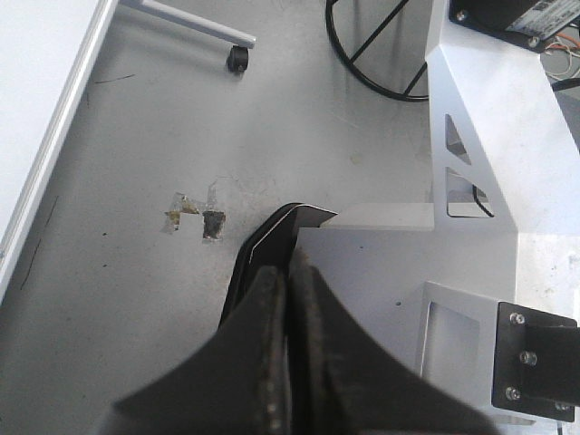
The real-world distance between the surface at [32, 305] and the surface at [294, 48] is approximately 866 millimetres.
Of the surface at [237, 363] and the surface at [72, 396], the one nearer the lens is the surface at [237, 363].
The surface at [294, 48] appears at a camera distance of 1198 millimetres.
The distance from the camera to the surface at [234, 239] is 1035 millimetres.
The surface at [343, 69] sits 1221 millimetres from the camera.
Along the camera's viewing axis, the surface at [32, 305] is 897 millimetres out.
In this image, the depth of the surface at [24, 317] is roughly 887 millimetres.
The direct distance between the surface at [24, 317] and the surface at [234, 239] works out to 445 millimetres.
